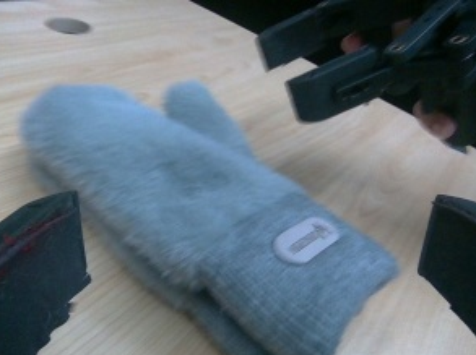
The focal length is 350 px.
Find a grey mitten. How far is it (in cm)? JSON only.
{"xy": [239, 240], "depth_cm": 16.0}
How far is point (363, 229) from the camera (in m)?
0.26
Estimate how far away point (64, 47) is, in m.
0.38
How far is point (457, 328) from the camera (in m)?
0.21
